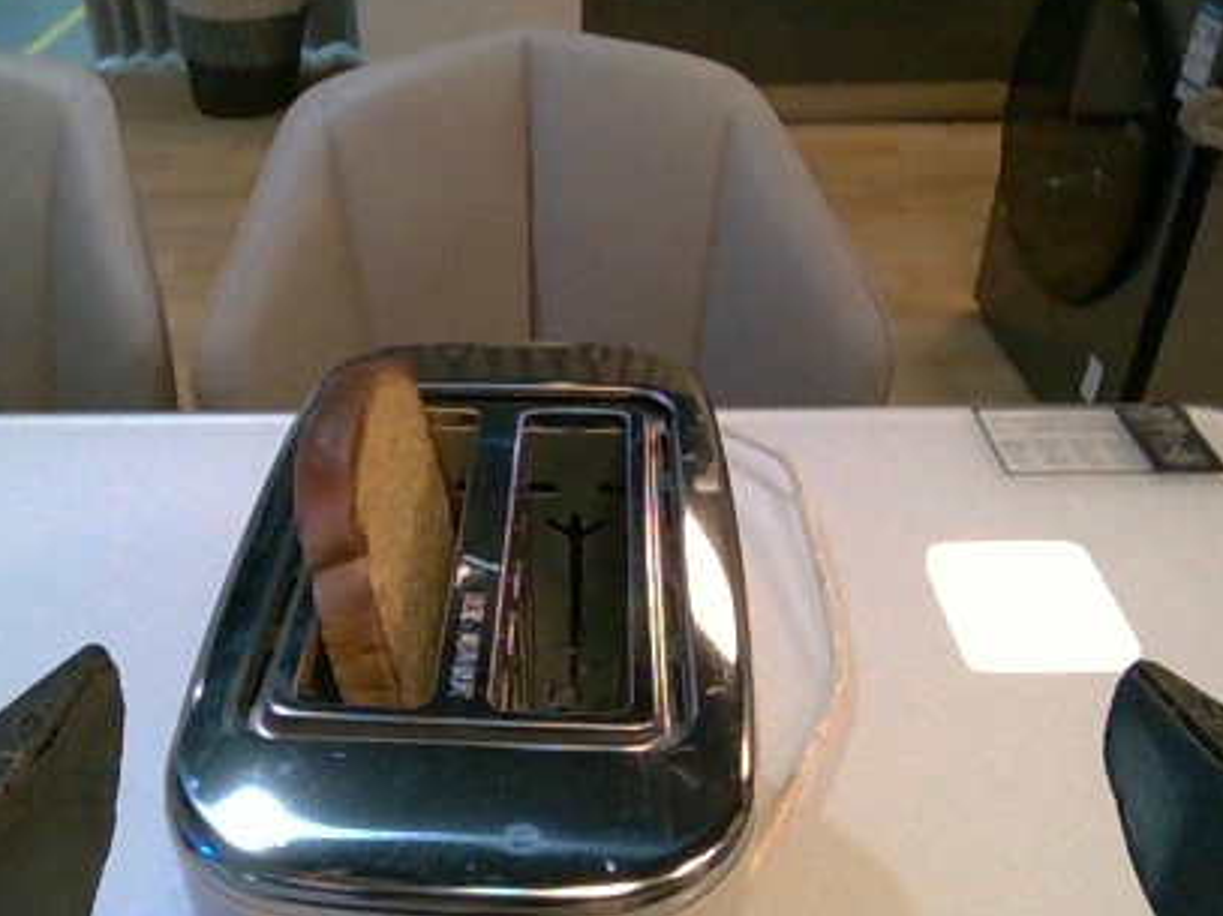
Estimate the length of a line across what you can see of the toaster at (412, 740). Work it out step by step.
True span: about 14.7 cm
Edge pixels: (175, 740), (752, 740)
Span in pixels = 752 - 175 = 577 px
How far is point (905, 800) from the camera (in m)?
0.518
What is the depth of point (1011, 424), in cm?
76.0
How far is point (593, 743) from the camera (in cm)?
29.9
